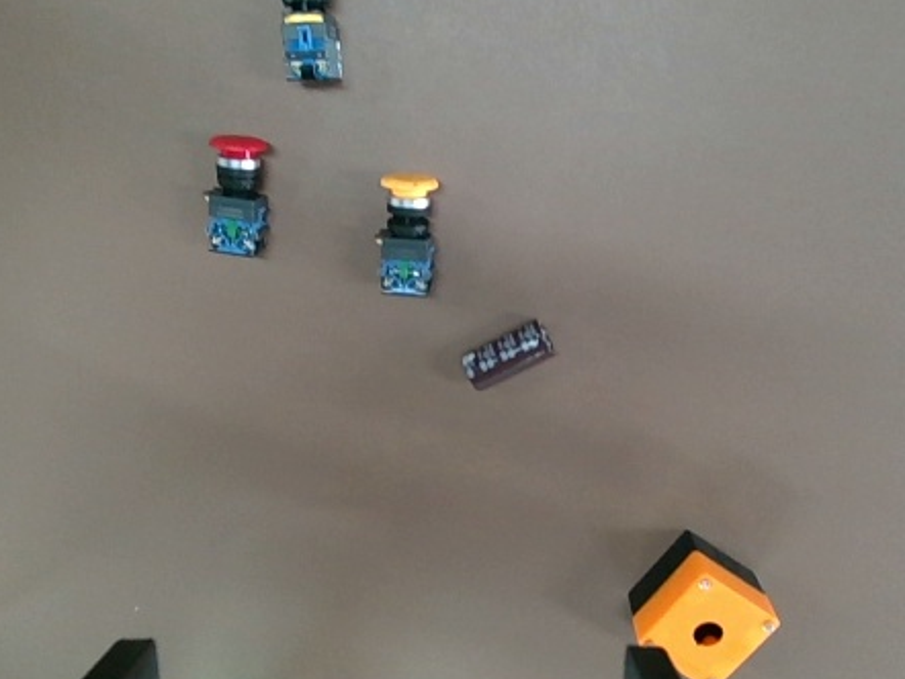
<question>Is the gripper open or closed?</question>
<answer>The gripper is open, with its two fingers spread wide apart.</answer>
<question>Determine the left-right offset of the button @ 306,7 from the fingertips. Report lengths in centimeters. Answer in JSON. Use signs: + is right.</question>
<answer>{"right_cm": -7.7}</answer>
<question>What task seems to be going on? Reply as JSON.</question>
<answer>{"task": "picking up or sorting electrical parts laid out on a flat surface"}</answer>
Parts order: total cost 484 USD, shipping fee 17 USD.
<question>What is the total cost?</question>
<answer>The total cost is 484 USD.</answer>
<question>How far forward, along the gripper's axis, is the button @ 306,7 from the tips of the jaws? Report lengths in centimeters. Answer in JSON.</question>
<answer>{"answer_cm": 36.1}</answer>
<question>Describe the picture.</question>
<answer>Several electrical parts, including push-button switches with red and yellow caps, a dark cylindrical component and an orange and black box with a hole, lie on a plain brownish-grey surface, with two black gripper fingertips at the bottom edge.</answer>
